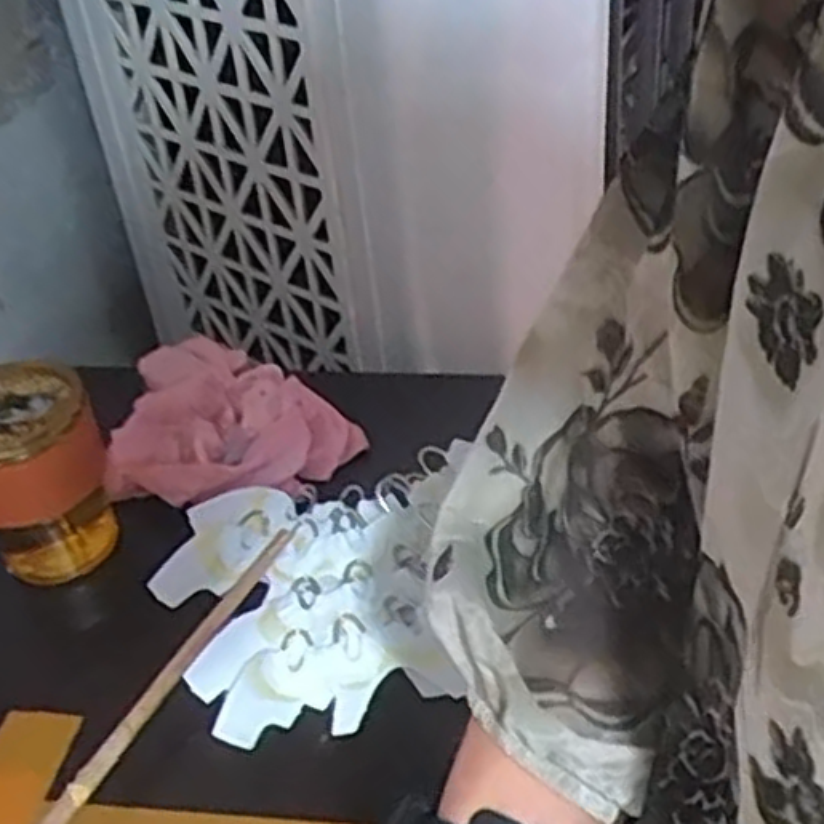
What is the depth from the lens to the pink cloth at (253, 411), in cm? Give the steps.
Edges: (105, 476), (369, 444)
Real size parallel to the image plane ≈ 17.6 cm
Apparent size = √((369 − 105)² + (476 − 444)²) = 266 px
Focal length ≈ 1030 px
Distance = focal length × real size / apparent size = 1030 × 17.6 / 266 = 68.2 cm
